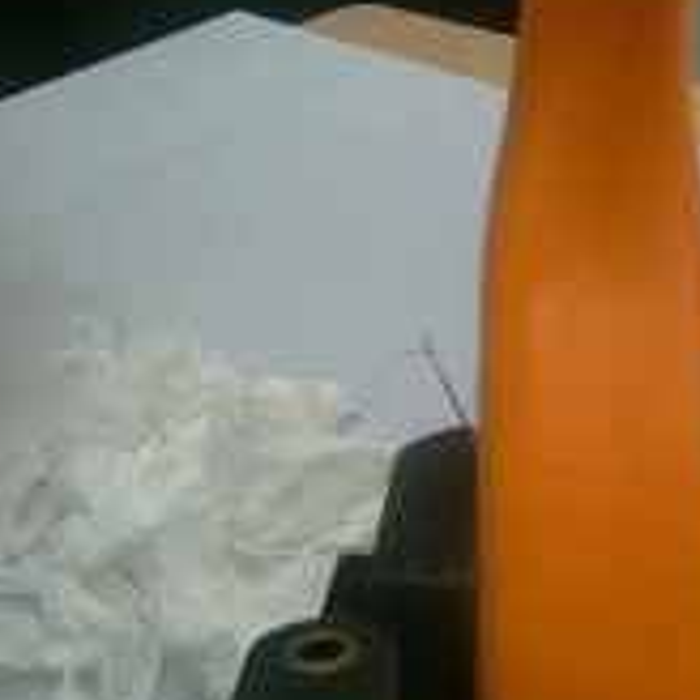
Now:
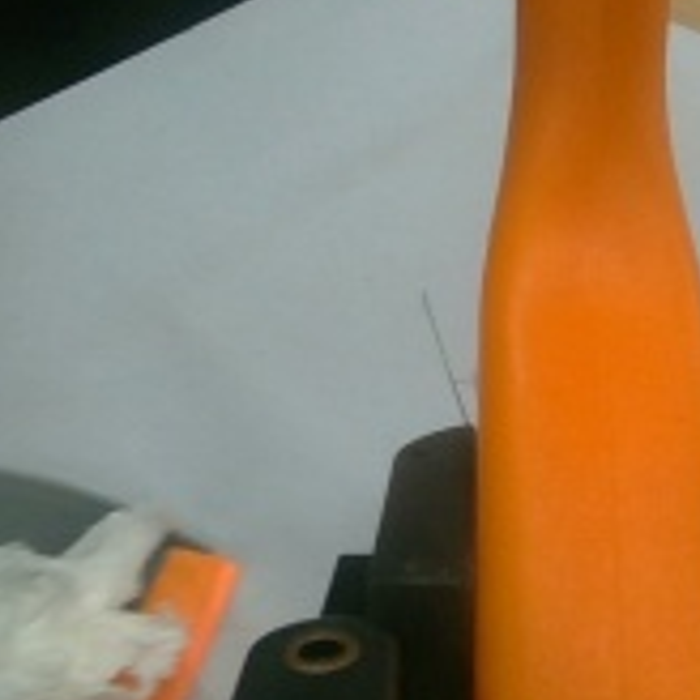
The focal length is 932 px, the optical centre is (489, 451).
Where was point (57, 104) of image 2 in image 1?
out of view
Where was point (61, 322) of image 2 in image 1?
out of view
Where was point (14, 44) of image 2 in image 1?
out of view
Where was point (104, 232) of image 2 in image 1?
out of view
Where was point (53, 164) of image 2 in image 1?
out of view
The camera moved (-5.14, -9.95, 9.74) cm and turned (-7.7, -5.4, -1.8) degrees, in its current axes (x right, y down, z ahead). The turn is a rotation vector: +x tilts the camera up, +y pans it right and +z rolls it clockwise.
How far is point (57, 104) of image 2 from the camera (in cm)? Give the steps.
Same point in image 1: out of view, so can't triangulate
Estimated depth: about 37.5 cm
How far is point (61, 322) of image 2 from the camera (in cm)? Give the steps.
Same point in image 1: out of view, so can't triangulate
Estimated depth: about 28.7 cm
